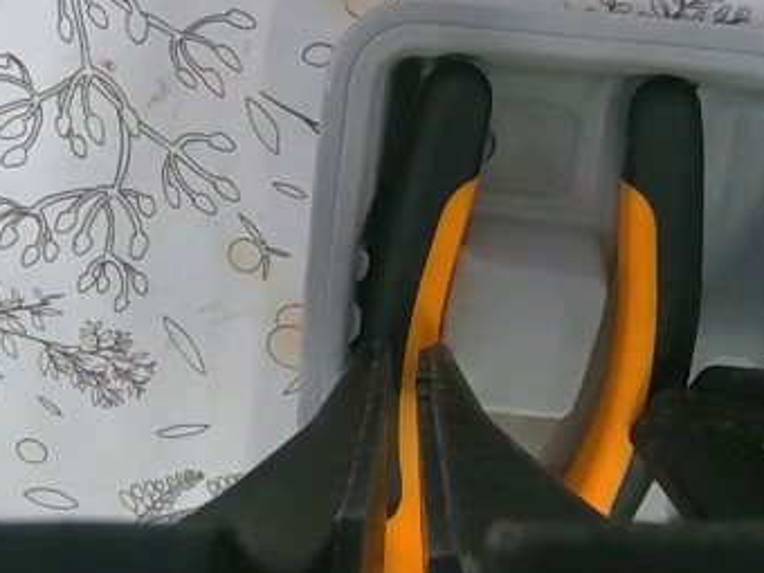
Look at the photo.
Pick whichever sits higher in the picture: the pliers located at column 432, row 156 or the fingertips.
The pliers located at column 432, row 156.
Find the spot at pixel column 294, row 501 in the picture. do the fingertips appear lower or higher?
Higher.
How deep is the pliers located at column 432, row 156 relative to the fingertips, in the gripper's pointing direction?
Approx. 0.8in.
